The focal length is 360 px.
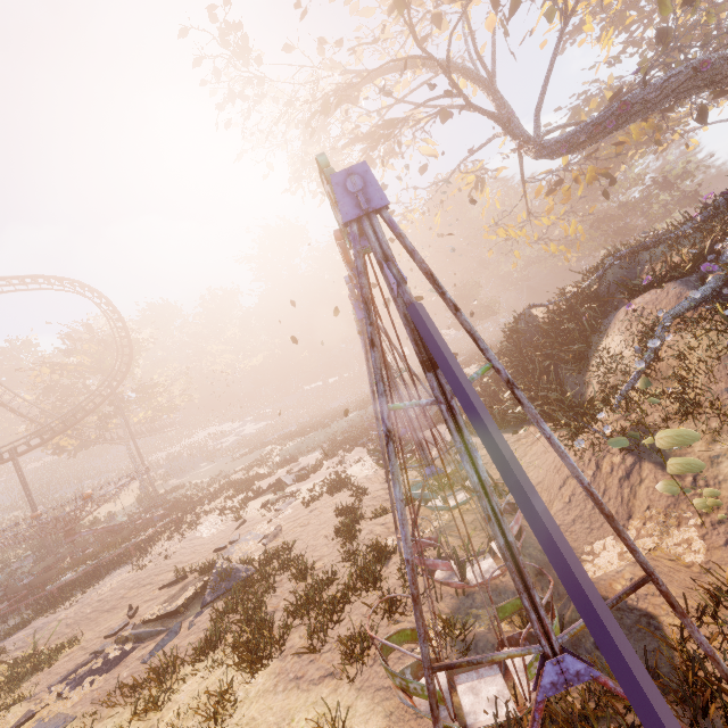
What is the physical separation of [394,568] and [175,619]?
23.4 ft

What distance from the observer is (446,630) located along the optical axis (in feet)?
20.6

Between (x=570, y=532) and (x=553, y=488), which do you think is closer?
(x=570, y=532)

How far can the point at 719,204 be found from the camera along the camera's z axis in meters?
12.9

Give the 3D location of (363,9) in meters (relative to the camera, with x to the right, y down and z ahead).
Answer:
(-0.03, -17.63, 18.11)

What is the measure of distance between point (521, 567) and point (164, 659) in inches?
373

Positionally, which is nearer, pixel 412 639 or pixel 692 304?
pixel 412 639

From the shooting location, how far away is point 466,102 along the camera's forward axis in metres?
16.1

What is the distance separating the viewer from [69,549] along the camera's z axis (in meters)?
24.2

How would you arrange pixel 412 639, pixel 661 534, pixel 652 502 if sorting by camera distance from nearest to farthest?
pixel 412 639
pixel 661 534
pixel 652 502

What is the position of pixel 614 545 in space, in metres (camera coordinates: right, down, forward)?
(5.11, 3.70, 7.41)

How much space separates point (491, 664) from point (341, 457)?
61.0 ft

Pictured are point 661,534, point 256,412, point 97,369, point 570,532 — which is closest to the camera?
point 661,534

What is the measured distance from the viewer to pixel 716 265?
33.0 feet

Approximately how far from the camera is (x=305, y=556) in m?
11.3

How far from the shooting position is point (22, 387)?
7638 centimetres

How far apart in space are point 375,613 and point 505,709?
10.2 ft

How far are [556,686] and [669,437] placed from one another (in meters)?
4.37

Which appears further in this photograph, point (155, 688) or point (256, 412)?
point (256, 412)

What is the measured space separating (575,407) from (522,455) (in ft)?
7.84

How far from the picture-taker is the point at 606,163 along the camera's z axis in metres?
36.7

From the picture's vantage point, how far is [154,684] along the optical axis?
314 inches

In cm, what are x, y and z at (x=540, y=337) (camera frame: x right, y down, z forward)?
(729, -110, 1500)
